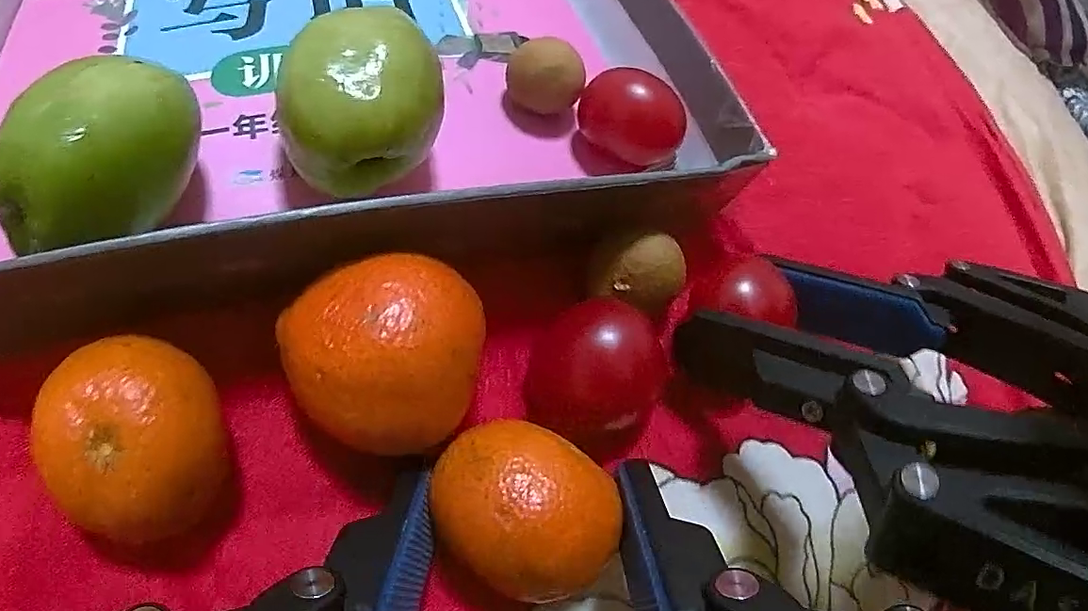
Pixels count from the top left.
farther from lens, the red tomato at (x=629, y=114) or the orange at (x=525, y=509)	red tomato
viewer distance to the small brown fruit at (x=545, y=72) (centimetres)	15.3
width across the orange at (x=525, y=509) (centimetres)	3.7
